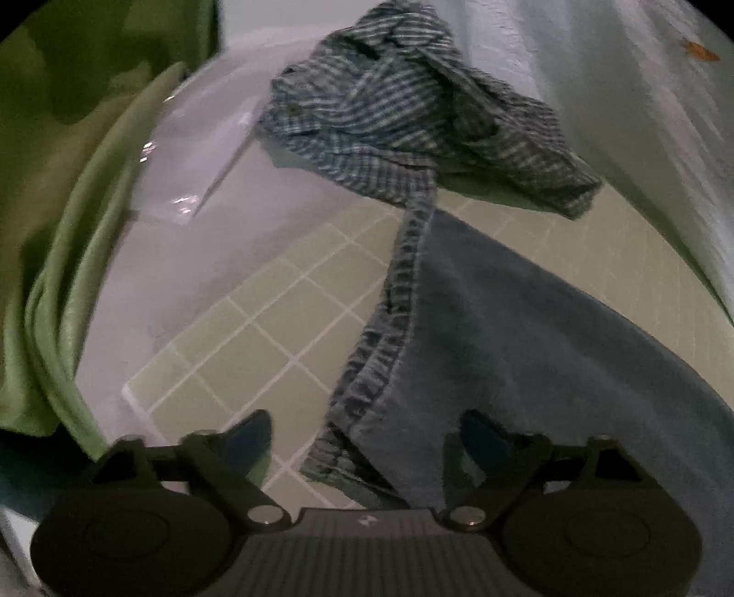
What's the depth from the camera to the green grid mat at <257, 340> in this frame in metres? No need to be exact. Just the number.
0.20
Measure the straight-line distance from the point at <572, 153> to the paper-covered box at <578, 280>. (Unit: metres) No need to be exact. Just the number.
no paper-covered box visible
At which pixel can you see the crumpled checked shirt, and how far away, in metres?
<413, 101>, 0.25 m
